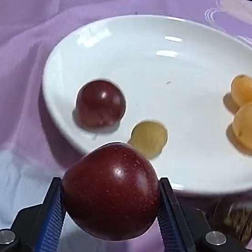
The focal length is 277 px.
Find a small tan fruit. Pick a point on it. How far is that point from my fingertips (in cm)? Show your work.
Where the fingertips would meet: at (110, 186), depth ≈ 13.1 cm
Small tan fruit: at (147, 139), depth ≈ 20.6 cm
Forward = object depth - fingertip depth = 20.6 - 13.1 = 7.5 cm
Right of the fingertips ≈ 2.7 cm
Down from the fingertips ≈ -1.6 cm
Distance = sqrt(forward^2 + right^2 + down^2) = sqrt(7.5^2 + 2.7^2 + (-1.6)^2) = 8.1 cm
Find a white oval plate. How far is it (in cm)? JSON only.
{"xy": [181, 42], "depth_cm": 34.0}
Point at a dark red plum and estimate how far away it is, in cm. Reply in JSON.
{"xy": [111, 191], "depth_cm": 9.5}
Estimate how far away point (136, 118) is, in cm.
25.0
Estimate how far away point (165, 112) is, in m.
0.258
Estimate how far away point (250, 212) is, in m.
0.157
